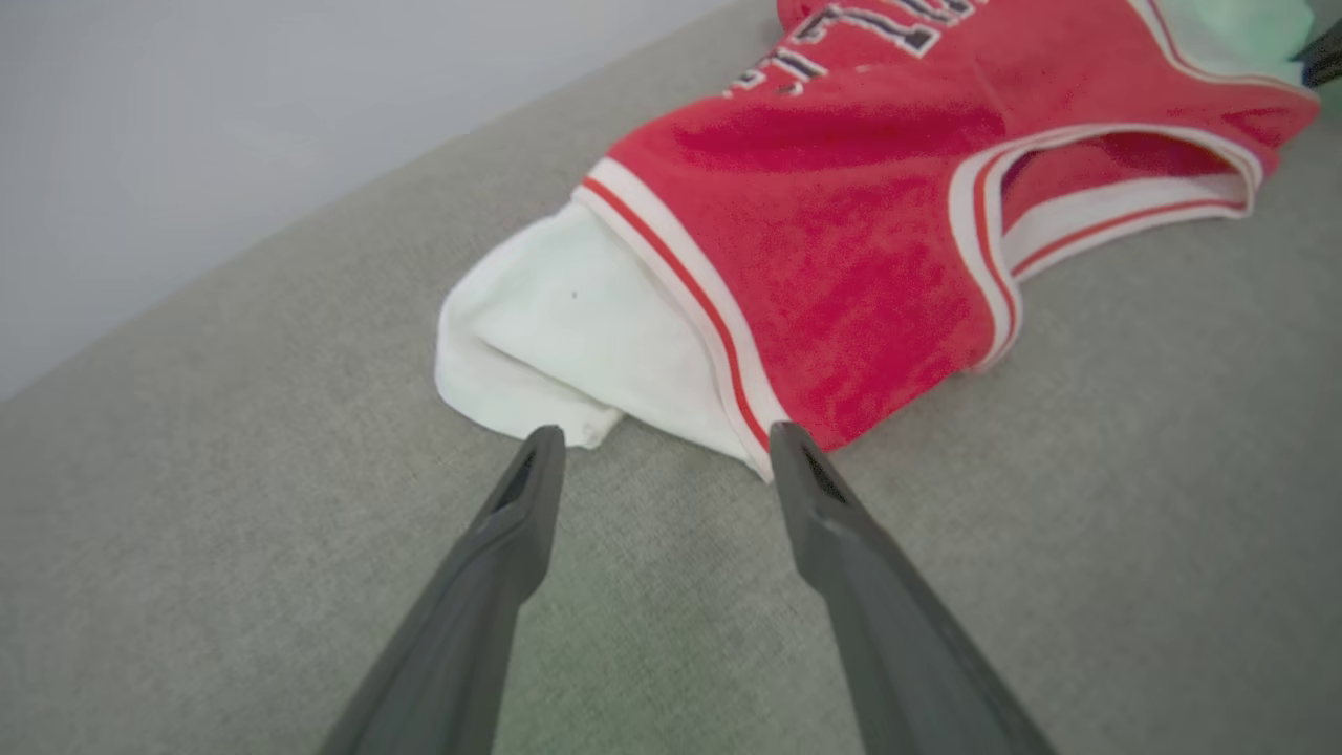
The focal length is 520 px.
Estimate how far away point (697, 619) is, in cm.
15.0
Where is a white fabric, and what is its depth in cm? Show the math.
Location: (570, 349)
Edges: (440, 314), (696, 334)
Size in pixels = √((696 − 440)² + (334 − 314)²) = 257 px
True size ≈ 8.7 cm
Distance = focal length × true size / size in pixels = 520 × 8.7 / 257 = 17.6 cm
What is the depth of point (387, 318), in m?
0.23
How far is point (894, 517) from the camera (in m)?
0.16
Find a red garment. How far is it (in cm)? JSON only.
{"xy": [952, 137], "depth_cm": 19.2}
